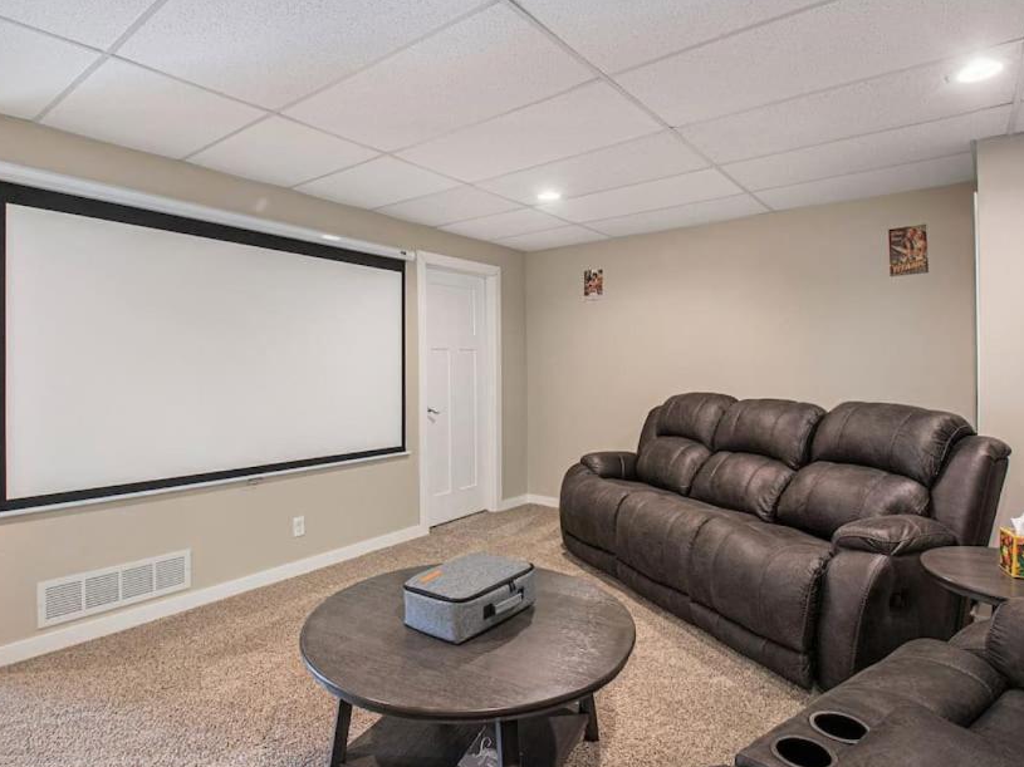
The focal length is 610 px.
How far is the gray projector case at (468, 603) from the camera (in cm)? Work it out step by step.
Endpoints: (402, 616), (534, 571)
Real size ~ 41.3 cm
Apparent size = sqrt((534 - 402)**2 + (616 - 571)**2) = 139 px
Distance from the camera = focal length * real size / apparent size = 610 * 41.3 / 139 = 181.2 cm
